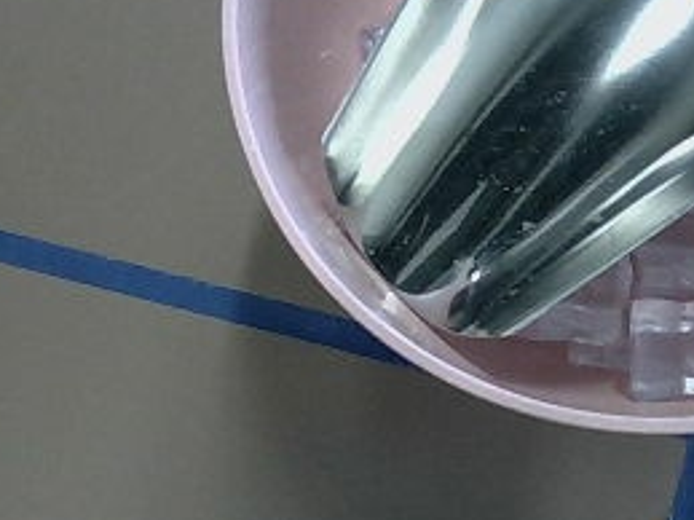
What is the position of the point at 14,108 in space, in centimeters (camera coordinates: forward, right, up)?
(41.0, -10.4, 4.7)

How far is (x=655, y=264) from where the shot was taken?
0.32 meters

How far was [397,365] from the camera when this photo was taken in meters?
0.37

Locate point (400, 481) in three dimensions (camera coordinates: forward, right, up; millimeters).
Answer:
(365, 16, -66)

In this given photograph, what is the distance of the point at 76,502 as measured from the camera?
1.241ft

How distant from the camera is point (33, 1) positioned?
16.41 inches

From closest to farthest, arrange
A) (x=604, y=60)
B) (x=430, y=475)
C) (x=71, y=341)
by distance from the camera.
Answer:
(x=604, y=60) < (x=430, y=475) < (x=71, y=341)

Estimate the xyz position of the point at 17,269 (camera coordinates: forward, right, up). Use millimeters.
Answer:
(398, -101, -4)

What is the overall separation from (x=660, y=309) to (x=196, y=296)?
0.14 metres

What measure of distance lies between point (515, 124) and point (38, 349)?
0.557 feet

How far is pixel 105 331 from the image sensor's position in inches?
15.31

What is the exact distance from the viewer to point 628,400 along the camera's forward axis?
0.31 m

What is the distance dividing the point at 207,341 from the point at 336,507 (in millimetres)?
65

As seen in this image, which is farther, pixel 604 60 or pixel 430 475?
pixel 430 475

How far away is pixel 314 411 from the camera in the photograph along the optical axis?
0.37 meters

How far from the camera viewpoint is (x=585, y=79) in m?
0.30

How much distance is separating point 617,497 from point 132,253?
0.17 meters

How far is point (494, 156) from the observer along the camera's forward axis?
312mm

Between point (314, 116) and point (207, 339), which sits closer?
point (314, 116)

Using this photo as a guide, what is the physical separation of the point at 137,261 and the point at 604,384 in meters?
0.15

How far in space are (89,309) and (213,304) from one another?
0.04 m

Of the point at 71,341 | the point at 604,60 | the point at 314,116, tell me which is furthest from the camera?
the point at 71,341
